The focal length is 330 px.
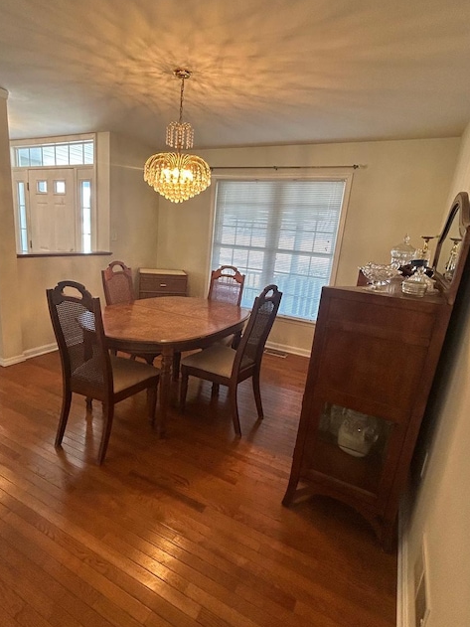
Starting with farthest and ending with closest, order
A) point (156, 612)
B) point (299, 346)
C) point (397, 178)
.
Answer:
point (299, 346)
point (397, 178)
point (156, 612)

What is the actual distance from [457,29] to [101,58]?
6.37ft

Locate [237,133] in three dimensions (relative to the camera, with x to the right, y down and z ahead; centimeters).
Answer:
(1, -191, 361)

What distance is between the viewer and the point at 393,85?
2347 millimetres

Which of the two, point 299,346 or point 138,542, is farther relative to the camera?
point 299,346

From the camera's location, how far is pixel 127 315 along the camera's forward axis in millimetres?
2443

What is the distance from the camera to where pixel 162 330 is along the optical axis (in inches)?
85.1

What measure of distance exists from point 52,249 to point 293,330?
3403 mm

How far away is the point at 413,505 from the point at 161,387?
1516 mm

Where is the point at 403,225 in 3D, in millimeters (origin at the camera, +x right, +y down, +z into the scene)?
(1717, -900, 3601)

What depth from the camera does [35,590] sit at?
1.18 metres

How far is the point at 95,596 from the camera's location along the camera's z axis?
120cm

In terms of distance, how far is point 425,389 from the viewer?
1.43m

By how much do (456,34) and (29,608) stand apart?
310 cm

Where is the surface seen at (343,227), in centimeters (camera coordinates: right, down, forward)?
(118, -95, 383)

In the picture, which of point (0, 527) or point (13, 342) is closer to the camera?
point (0, 527)

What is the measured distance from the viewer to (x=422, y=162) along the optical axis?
11.3 feet

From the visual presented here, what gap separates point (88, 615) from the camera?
3.72 ft

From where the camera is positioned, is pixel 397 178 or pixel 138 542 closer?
pixel 138 542

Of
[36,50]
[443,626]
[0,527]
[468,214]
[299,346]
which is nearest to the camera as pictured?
[443,626]

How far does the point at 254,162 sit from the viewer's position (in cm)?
407

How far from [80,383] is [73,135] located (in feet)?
11.3

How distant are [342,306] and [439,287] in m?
0.59
